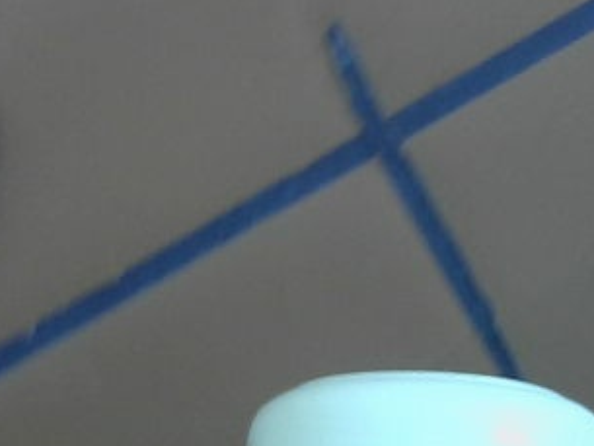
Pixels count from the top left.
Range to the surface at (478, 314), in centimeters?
around 31.8 cm
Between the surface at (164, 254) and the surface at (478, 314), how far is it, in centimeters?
around 11.1 cm
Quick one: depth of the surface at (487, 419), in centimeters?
around 13.3 cm
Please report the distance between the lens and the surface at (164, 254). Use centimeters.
around 30.5 cm
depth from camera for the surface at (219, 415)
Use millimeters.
around 330 mm
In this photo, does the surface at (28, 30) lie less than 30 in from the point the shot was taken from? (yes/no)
yes
